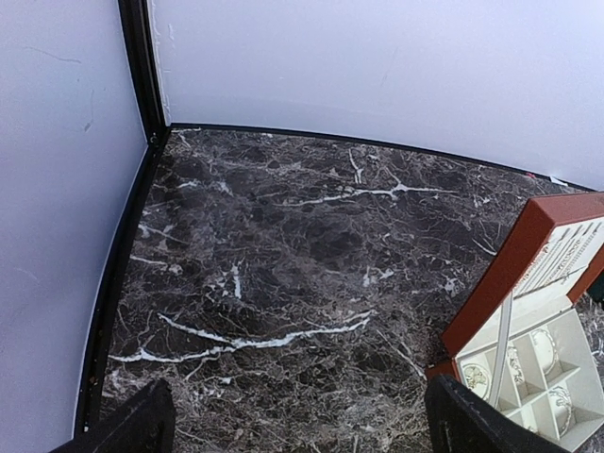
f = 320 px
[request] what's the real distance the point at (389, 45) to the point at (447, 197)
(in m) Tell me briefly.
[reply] approx 0.242m
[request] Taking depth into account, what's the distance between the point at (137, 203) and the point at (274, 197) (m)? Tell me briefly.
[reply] Close to 0.182m.
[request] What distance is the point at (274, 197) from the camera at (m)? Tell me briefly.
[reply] 0.418m.
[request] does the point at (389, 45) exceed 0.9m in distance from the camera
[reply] nope
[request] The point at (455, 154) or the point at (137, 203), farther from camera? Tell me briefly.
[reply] The farther one is the point at (455, 154).
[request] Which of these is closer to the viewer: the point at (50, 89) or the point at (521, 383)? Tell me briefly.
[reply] The point at (50, 89), it seems.
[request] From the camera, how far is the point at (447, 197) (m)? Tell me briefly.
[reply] I'd say 0.462m.
